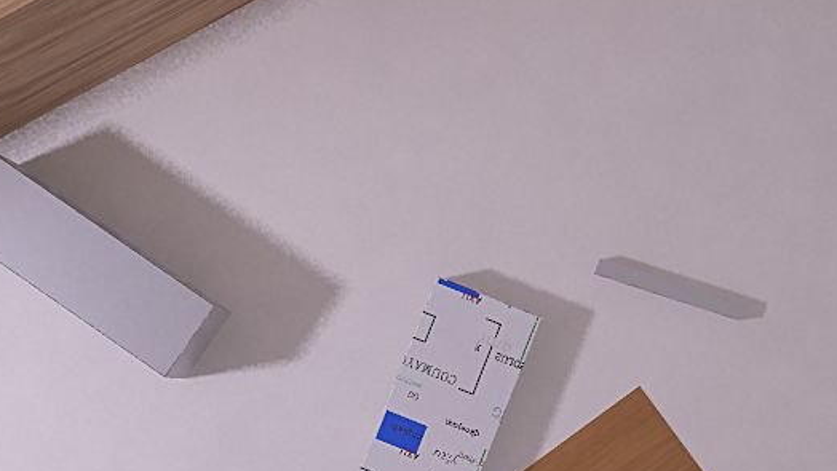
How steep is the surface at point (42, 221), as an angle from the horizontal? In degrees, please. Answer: 0
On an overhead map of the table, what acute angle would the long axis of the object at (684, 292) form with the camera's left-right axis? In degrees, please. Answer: 18
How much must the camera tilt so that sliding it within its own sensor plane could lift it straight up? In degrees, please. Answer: 83
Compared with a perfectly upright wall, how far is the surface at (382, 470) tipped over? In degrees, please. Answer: 90
